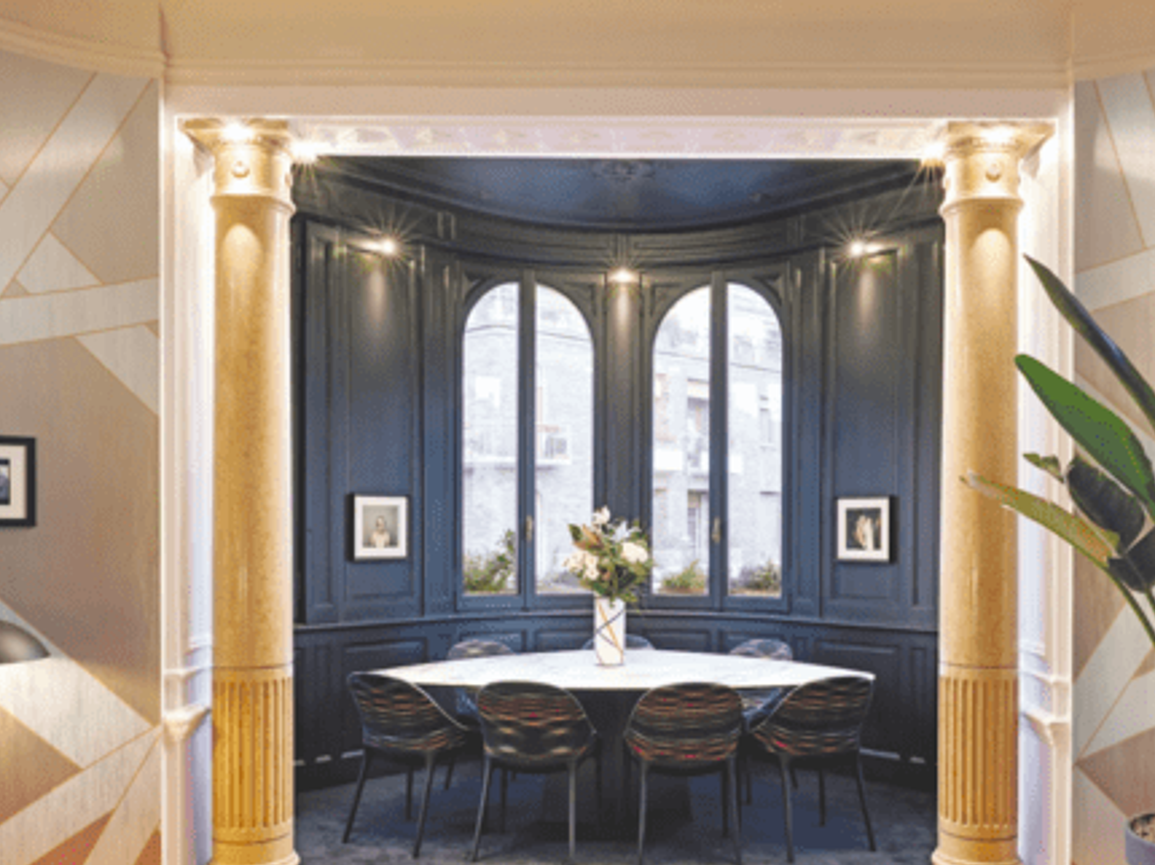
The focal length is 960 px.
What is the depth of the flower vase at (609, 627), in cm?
528.3
